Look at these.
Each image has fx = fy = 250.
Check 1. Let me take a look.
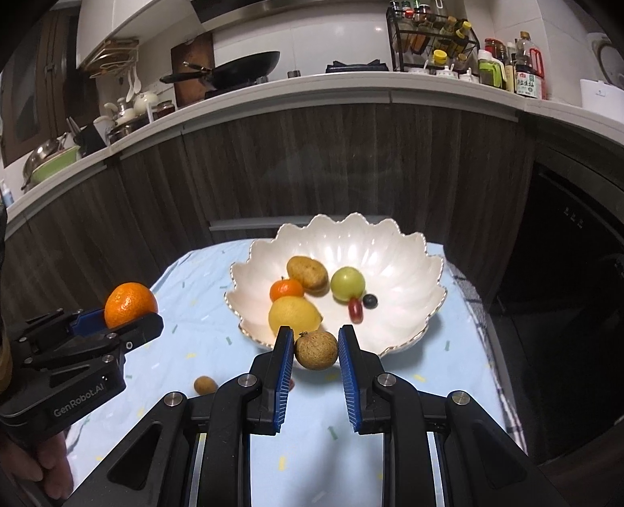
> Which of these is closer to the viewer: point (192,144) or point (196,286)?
Point (196,286) is nearer the lens.
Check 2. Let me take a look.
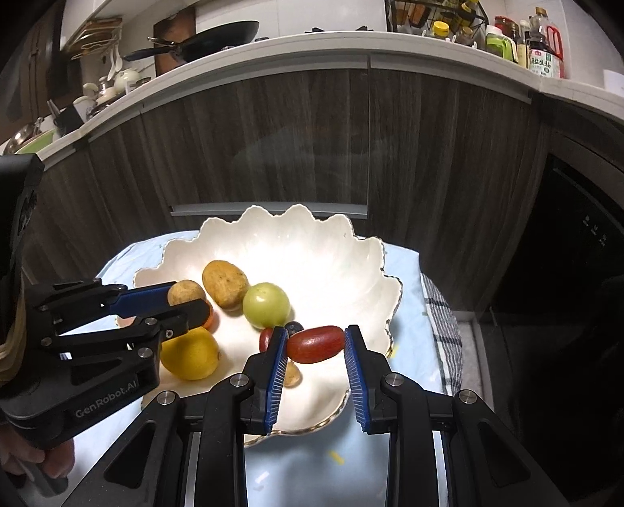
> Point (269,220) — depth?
Roughly 32cm from the viewpoint.
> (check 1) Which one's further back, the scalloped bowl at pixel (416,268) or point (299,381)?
That's the scalloped bowl at pixel (416,268).
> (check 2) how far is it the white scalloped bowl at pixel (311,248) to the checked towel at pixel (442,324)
Best guess: 18cm.
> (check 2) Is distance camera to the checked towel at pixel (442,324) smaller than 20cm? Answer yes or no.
No
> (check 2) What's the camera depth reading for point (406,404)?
Around 6cm.
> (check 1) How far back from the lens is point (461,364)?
Estimated at 23cm.
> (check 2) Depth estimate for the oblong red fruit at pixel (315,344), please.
I'd estimate 11cm.
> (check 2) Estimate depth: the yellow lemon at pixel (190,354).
It's roughly 18cm from the lens.
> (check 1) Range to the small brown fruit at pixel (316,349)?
I'd say 11cm.
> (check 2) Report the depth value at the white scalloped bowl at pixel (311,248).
30cm or so.
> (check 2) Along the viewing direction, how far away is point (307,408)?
16cm from the camera.
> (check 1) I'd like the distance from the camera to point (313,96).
Around 51cm.
